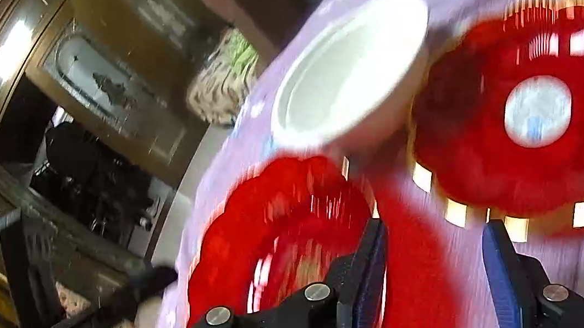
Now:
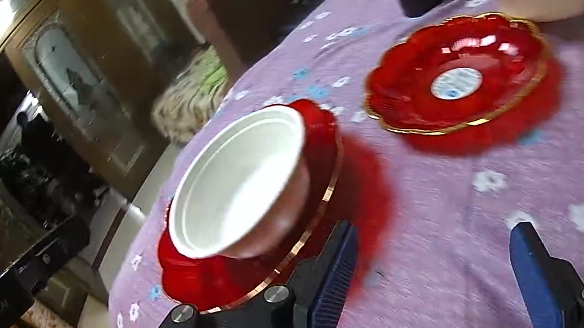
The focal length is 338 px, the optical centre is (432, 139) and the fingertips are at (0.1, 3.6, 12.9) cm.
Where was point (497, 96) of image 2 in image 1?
out of view
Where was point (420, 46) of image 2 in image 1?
[481, 50]
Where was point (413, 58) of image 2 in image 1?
[473, 68]
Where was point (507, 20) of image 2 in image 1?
out of view
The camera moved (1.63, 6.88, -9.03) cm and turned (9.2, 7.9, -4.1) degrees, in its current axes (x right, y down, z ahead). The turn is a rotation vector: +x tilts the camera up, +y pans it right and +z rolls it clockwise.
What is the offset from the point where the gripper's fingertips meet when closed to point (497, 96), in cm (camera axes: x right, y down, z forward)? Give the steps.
Match in image 1: out of view, so can't triangulate
Estimated depth ≈ 27.2 cm
Right of the camera = (x - centre x) * depth / focal length = (497 - 432) * 27.2 / 338 = 5.2 cm
Down from the camera = (y - centre y) * depth / focal length = (96 - 139) * 27.2 / 338 = -3.5 cm
Offset = (right, down, depth) - fingertips = (5.2, -3.5, 27.2) - (0.1, 3.6, 12.9) = (5.1, -7.1, 14.3) cm
Is that point where the fingertips would close? no
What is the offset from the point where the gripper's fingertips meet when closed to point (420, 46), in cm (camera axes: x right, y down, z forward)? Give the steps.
Match in image 1: (481, 50)
Lens distortion: small
With the camera's turn undone = (481, 50) rotated by (-9.2, -7.9, 4.1) degrees = (437, 109)
Disparity in y = 109 - 46 = 63 px
Pixels from centre = 109 - 139 = -30 px
Depth = (focal length * move down - pixels from centre * move ahead) / disparity = (338 * 6.88 - (-30) * (-9.03)) / 63 = (2325.44 - 270.9) / 63 = 2054.54 / 63 = 32.6 cm
Right of the camera ≈ -1.2 cm
Down from the camera ≈ -9.2 cm
Offset = (right, down, depth) - fingertips = (-1.2, -9.2, 32.6) - (0.1, 3.6, 12.9) = (-1.3, -12.8, 19.7) cm
Is that point where the fingertips would close? no
